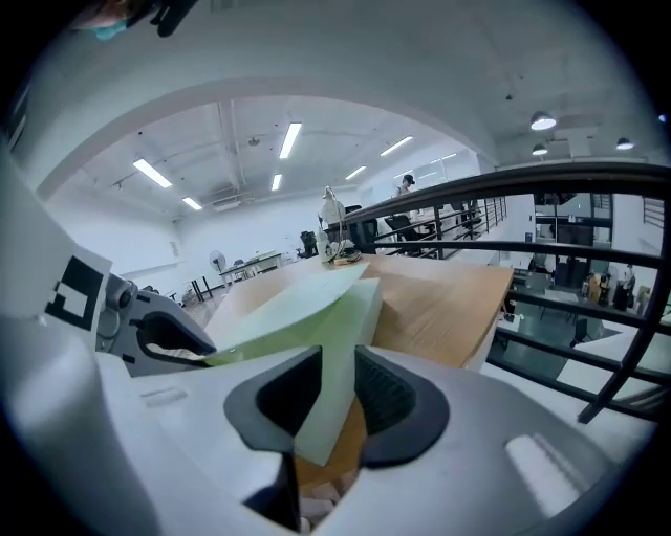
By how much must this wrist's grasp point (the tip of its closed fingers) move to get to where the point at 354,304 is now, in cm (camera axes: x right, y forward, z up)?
(4.2, 16.0, -0.8)

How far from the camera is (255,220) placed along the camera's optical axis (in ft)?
17.320

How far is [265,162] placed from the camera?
407.5cm

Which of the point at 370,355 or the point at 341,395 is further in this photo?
the point at 341,395

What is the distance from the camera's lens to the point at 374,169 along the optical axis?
5427 millimetres

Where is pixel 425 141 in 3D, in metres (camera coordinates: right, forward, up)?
(2.812, 3.728, 3.951)

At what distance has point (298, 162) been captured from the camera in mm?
4675

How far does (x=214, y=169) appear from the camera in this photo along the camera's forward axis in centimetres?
329.2

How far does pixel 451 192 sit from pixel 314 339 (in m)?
0.647

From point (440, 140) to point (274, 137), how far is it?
15.292 ft

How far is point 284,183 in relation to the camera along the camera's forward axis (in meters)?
5.437

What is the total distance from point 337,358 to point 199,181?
19.055 feet

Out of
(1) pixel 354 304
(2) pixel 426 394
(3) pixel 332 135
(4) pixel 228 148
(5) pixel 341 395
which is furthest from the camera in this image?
(3) pixel 332 135

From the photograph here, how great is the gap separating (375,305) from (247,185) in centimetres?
645.5

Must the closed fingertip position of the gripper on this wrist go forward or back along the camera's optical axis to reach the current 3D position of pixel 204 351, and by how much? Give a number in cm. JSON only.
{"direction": "forward", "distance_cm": 4.1}

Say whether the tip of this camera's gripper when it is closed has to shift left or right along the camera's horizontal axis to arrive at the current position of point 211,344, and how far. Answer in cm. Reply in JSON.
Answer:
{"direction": "left", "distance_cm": 14.6}

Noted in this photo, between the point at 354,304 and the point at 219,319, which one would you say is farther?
the point at 219,319

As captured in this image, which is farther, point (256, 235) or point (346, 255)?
point (256, 235)

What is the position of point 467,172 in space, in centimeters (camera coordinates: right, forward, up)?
(368.6, 322.3, 269.4)

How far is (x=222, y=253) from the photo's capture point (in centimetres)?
501.2

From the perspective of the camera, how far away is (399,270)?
521 mm

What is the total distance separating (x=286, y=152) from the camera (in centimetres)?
288.1

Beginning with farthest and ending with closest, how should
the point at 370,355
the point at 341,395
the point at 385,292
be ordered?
1. the point at 385,292
2. the point at 341,395
3. the point at 370,355

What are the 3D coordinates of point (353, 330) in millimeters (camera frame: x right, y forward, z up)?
(25, 199, -81)

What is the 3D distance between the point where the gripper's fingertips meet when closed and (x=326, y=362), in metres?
0.070

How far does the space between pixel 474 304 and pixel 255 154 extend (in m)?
5.129

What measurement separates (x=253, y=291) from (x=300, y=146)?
15.423 ft
